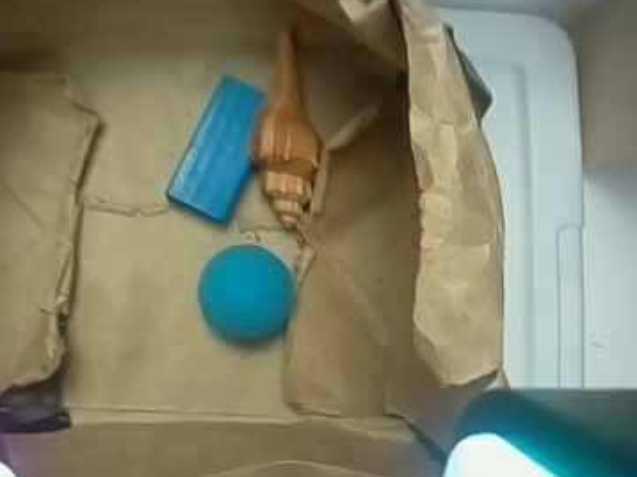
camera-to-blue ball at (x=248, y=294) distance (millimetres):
240
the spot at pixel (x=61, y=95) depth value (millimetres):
258
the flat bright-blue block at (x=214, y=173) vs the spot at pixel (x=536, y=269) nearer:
flat bright-blue block at (x=214, y=173)
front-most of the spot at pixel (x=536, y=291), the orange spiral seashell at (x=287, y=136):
orange spiral seashell at (x=287, y=136)
